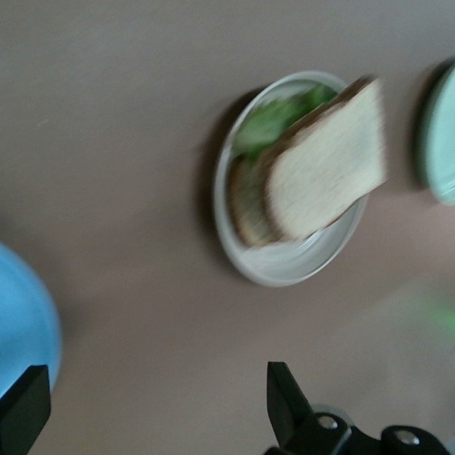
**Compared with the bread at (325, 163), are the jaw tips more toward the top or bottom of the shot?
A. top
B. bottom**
B

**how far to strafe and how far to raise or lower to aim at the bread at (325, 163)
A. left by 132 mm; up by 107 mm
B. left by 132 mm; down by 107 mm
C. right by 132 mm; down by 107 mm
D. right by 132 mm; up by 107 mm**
D

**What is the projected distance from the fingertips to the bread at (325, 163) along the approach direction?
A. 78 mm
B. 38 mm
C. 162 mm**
C

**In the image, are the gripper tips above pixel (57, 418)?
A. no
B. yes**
B

